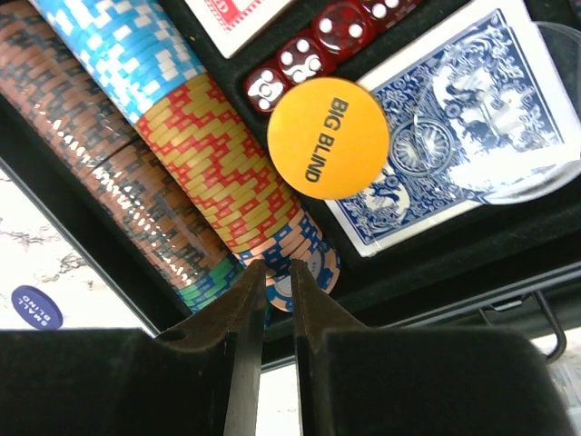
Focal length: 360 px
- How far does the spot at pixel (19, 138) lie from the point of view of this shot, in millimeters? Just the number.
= 167
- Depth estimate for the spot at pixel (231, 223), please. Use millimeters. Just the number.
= 147
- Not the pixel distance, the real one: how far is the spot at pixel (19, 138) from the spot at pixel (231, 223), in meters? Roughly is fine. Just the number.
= 0.11
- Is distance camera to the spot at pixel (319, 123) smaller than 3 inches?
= no
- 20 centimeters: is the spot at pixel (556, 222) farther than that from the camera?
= no
